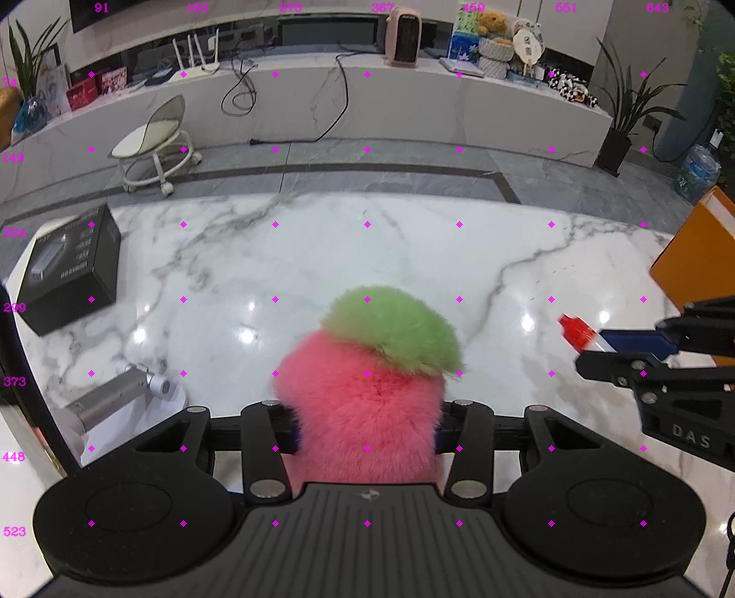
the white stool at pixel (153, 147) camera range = 0.861 meters.
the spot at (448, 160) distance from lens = 1.185 meters.
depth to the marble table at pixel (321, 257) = 0.284 meters.
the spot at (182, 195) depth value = 0.982 meters.
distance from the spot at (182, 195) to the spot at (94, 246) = 0.918 meters.
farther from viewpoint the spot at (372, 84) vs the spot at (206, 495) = The spot at (372, 84).
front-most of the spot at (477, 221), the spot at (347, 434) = The spot at (347, 434).
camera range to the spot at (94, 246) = 0.220 meters.
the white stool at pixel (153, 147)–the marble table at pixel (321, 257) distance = 1.001 meters.
